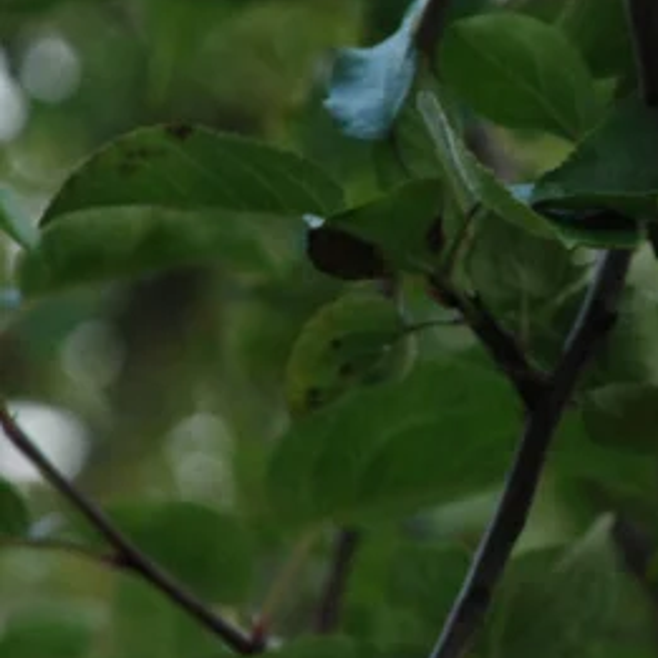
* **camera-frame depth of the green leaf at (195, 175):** 84.0 cm
